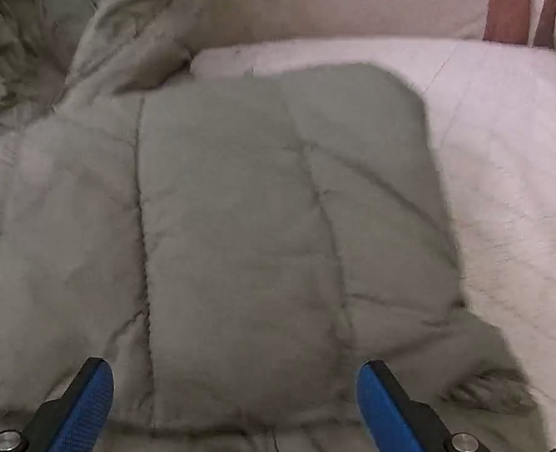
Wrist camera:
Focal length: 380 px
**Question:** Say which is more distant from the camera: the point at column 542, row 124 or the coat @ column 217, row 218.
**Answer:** the point at column 542, row 124

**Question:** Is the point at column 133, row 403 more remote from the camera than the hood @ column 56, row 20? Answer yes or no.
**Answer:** no

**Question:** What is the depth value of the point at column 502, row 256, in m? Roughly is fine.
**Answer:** about 0.21 metres

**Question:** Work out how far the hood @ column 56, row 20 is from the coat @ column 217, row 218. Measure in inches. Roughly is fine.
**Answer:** about 12 inches

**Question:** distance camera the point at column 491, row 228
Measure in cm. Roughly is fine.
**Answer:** about 22 centimetres

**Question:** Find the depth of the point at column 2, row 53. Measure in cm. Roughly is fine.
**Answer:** about 26 centimetres

